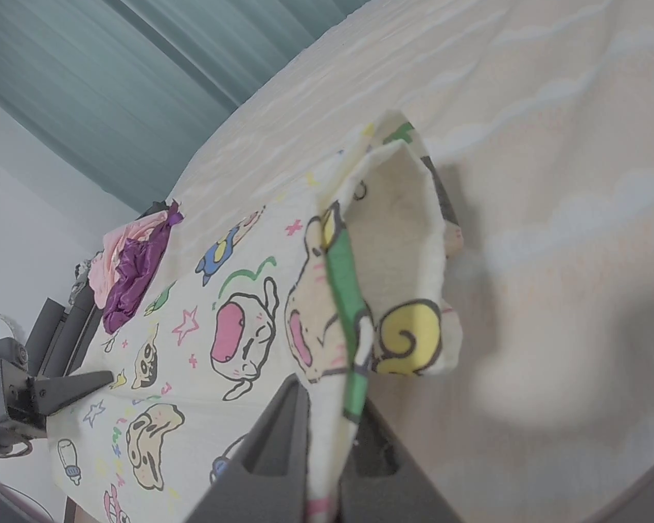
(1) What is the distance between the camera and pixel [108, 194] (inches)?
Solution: 76.9 inches
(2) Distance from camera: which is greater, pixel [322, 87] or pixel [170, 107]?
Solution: pixel [170, 107]
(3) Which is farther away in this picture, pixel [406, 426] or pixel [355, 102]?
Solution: pixel [355, 102]
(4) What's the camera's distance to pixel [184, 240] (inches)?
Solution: 16.2 inches
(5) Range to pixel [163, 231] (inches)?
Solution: 19.6 inches
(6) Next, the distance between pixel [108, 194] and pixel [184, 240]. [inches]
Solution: 95.2 inches
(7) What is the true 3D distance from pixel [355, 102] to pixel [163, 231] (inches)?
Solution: 18.2 inches
